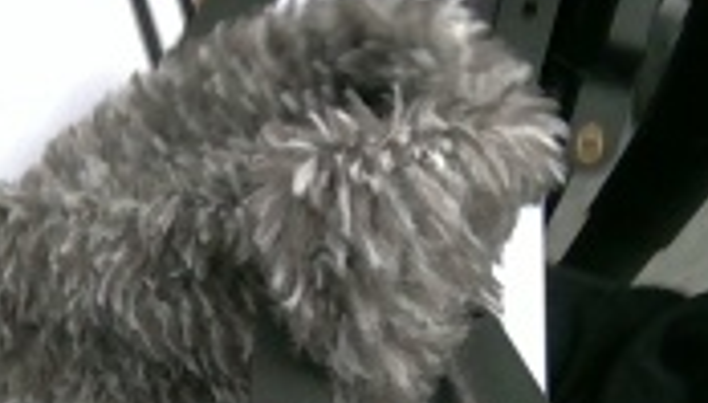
Could you estimate how far the surface at <445, 303> is from the camera?
8.8cm
The fuzzy grey sock at <99, 343> further away than the surface at <657, 132>? (Y/N)
N
what depth is the surface at <392, 360> at
8.5cm
How far back from the lens is the surface at <388, 234>?
8.6cm
How far into the scene is the surface at <632, 189>, counting from the camera?
56.4cm
Is the surface at <181, 79> less than 9cm away from where the picture was taken? (Y/N)
N
Please tell me the depth of the surface at <295, 128> as seen from the camera.
9.6cm
